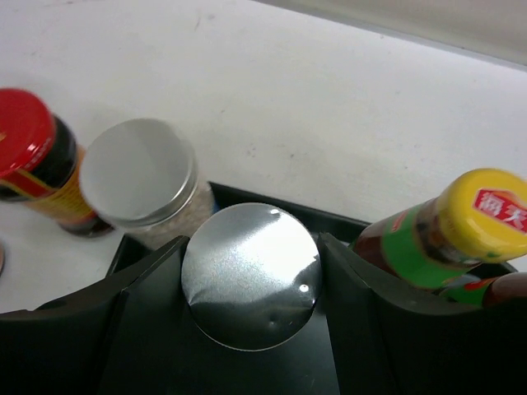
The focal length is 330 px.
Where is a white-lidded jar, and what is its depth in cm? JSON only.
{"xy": [142, 183], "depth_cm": 15.9}
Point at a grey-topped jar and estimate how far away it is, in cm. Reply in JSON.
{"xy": [251, 269], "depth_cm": 12.5}
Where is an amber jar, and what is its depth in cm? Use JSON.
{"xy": [41, 154], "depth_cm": 18.9}
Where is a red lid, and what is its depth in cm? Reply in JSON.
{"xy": [26, 119], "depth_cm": 19.1}
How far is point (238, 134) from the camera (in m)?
0.34
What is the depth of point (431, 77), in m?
0.37
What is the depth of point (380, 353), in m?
0.07
